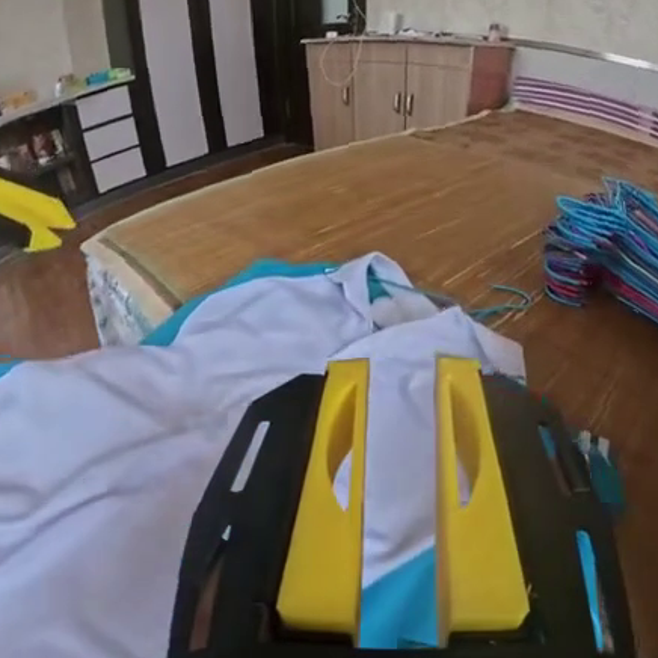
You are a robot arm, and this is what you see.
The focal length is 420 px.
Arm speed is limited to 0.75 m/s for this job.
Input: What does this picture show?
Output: It shows a gripper over a white and teal garment beside a bed, with a pile of hangers on the right and cabinets in the background.
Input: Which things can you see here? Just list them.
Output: A garment, hangers, a bed, cabinets, yellow gripper jaws
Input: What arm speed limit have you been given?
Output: 0.75 m/s
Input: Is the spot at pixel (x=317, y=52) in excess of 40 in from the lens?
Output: yes
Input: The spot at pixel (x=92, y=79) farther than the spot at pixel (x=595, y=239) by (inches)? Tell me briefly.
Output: About 85.0 in.
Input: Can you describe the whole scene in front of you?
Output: A white and teal garment is spread out in front of your black and yellow gripper, with a hanger at its collar. Behind it is a bed with a brown, mat-like surface, and a pile of mostly blue hangers sits on the right. Cabinets and drawers line the far side of the room, and another yellow gripper tip shows at the left edge.
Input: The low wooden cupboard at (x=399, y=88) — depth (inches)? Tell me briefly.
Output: I'd estimate 79.2 in.
